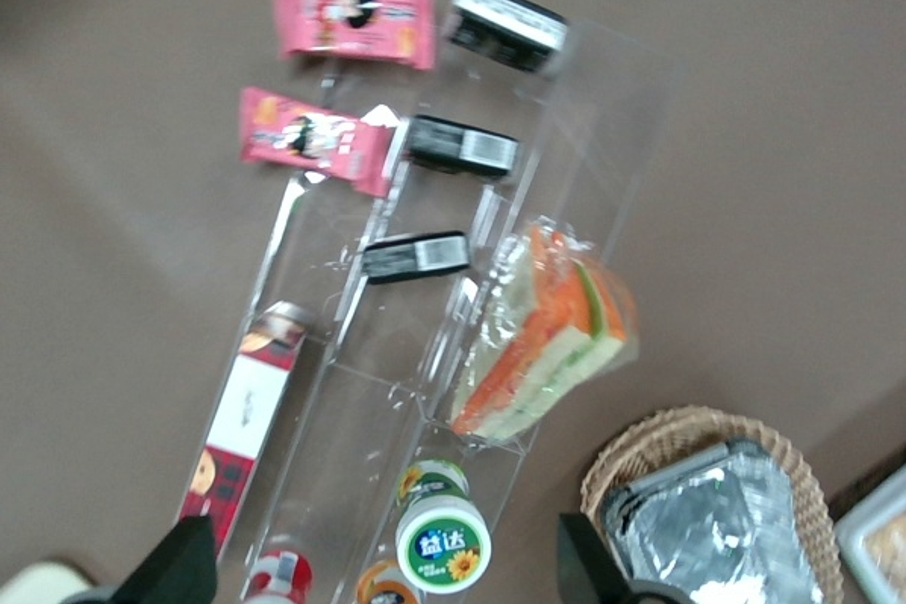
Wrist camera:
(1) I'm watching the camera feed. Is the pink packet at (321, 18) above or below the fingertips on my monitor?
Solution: above
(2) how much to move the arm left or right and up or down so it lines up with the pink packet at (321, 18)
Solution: left 7.3 centimeters, up 24.4 centimeters
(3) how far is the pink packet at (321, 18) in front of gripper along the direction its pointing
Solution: 32.3 centimeters
